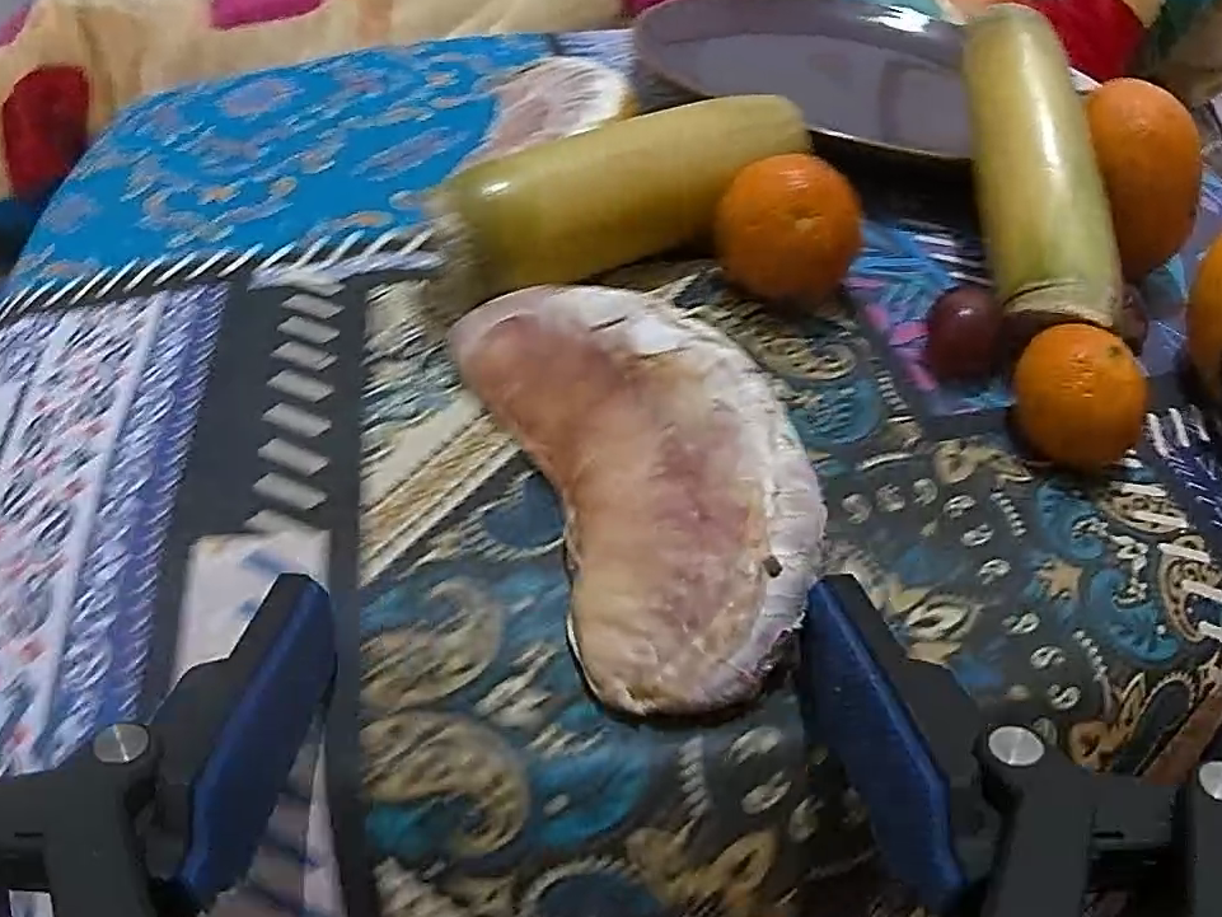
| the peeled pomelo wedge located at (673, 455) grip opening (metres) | 0.042 |
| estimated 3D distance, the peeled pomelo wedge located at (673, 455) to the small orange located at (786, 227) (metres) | 0.075 |
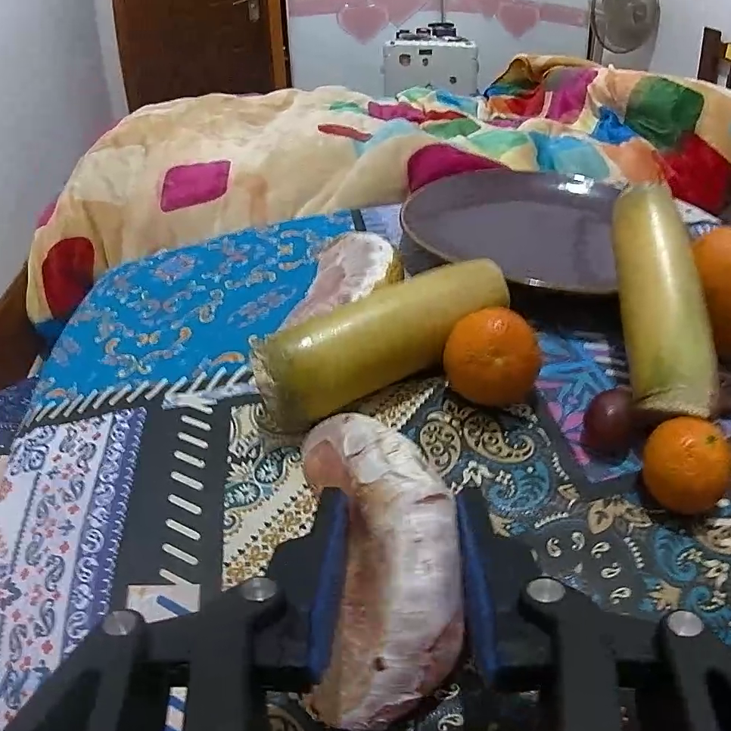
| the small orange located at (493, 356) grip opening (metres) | 0.035 |
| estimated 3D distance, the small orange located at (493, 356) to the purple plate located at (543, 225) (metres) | 0.175 |
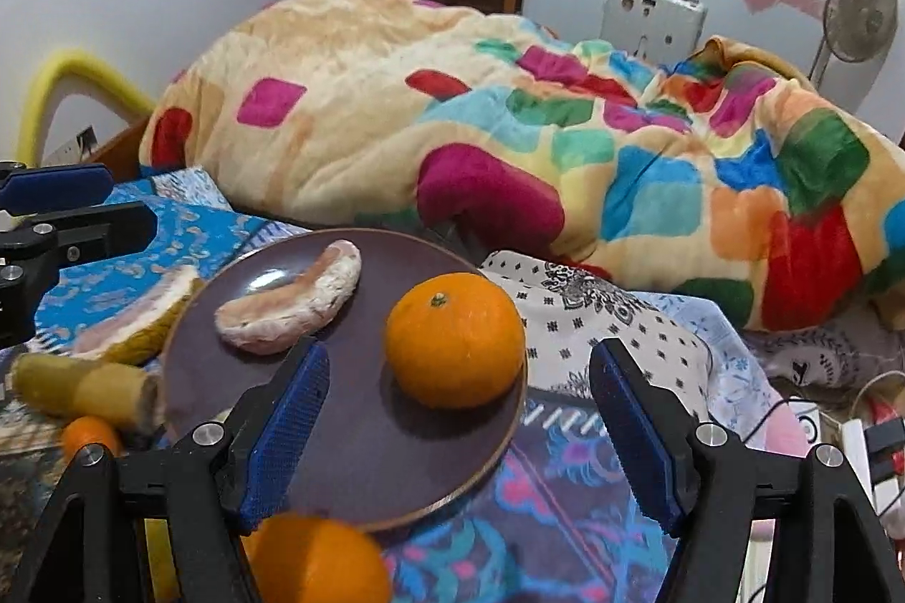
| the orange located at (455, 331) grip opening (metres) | 0.062 |
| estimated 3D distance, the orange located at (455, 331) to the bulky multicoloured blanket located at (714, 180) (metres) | 0.445 |
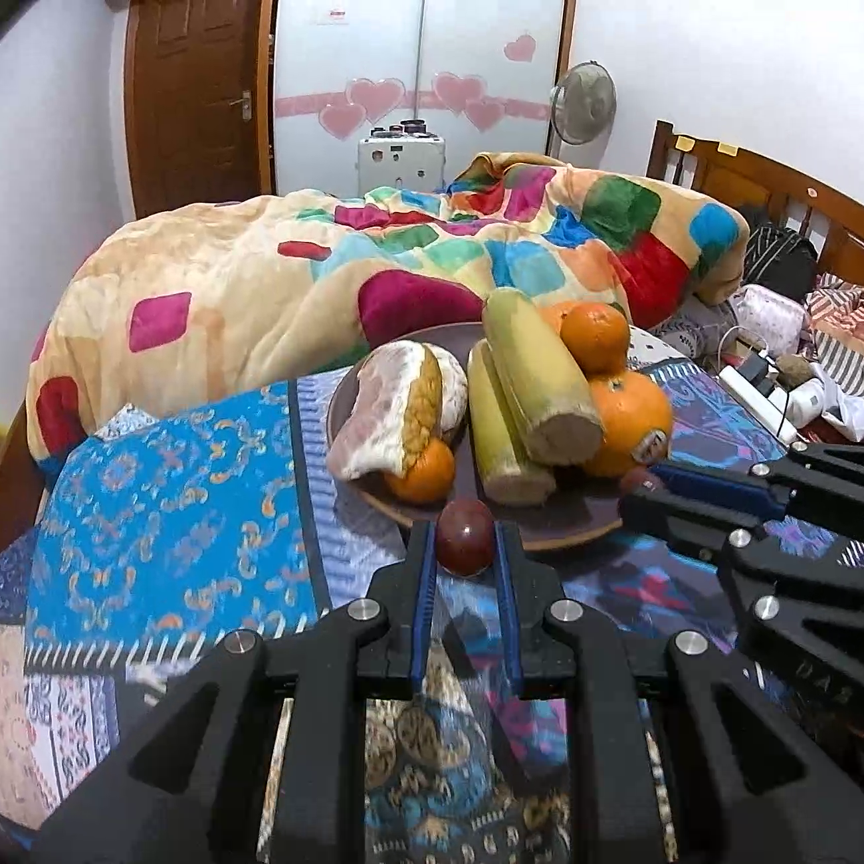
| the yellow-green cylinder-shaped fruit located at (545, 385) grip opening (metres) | 0.034 |
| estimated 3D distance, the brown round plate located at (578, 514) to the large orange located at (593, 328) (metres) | 0.089 |
